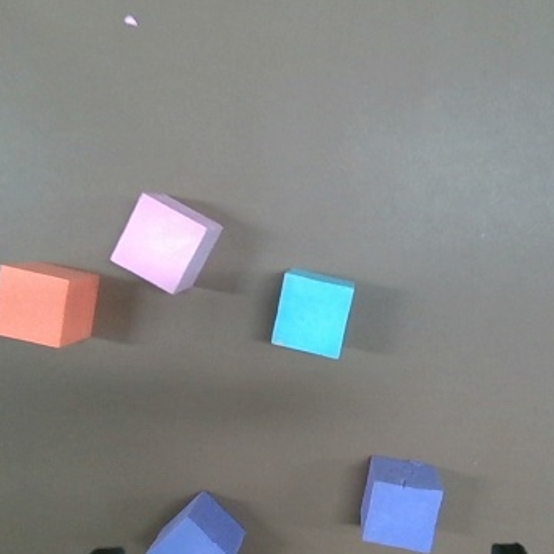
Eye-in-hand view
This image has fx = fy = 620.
If the light pink foam cube seen at (168, 238) were moved halfway toward the orange block seen at (45, 305), would it then be right of the orange block seen at (45, 305) in the camera's view?
Answer: Yes
If the wrist camera were aimed at the orange block seen at (45, 305), which way should it pan to aim at the light pink foam cube seen at (168, 238), right or left?
Answer: Right
